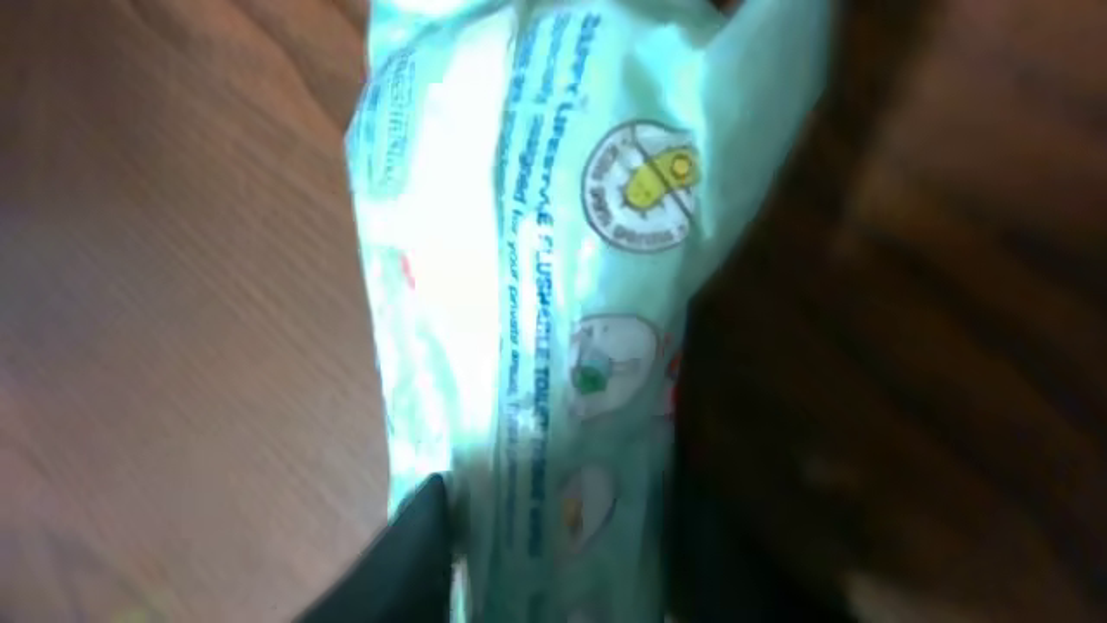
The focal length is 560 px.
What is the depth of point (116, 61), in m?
0.147
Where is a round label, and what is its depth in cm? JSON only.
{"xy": [644, 161], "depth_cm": 6.2}
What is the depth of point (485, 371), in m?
0.071
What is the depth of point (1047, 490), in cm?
7.4
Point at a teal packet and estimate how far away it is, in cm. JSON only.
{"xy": [575, 130], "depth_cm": 6.2}
